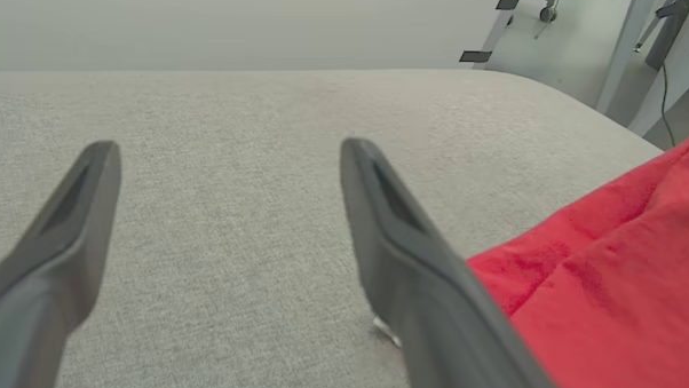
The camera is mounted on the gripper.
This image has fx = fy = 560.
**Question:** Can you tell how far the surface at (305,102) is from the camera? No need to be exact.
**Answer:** 44 centimeters

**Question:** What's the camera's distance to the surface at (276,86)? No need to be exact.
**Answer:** 46 centimeters

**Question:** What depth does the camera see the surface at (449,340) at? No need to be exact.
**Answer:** 8 centimeters

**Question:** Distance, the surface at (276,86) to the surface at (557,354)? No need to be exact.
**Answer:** 28 centimeters

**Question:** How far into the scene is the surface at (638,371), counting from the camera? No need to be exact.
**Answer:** 28 centimeters

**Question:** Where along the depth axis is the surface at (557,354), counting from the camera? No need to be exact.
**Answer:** 28 centimeters

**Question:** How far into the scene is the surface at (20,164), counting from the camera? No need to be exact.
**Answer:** 27 centimeters

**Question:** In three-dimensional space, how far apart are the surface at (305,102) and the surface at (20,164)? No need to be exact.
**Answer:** 23 centimeters

